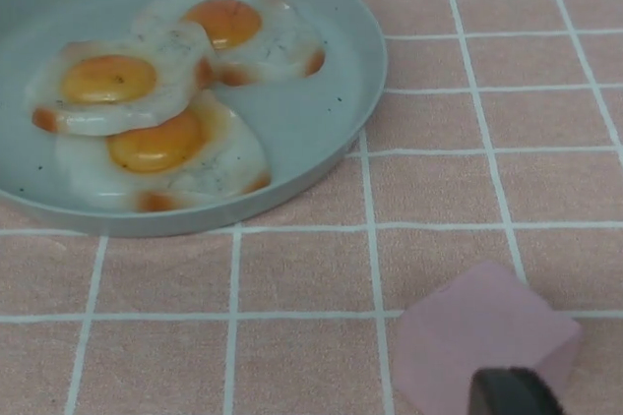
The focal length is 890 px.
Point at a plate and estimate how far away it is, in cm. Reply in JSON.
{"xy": [77, 2], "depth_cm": 41.9}
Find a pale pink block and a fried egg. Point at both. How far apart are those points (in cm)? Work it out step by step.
Pale pink block: at (483, 324), depth: about 23.8 cm
Fried egg: at (181, 164), depth: about 33.1 cm
Offset across the image: about 9.9 cm
Depth offset = 33.1 - 23.8 = 9.3 cm
Distance = sqrt(offset across the image^2 + depth offset^2) = sqrt(9.9^2 + 9.3^2) = 13.6 cm
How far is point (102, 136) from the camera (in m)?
0.350
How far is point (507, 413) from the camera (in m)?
0.098
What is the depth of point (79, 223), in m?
0.313
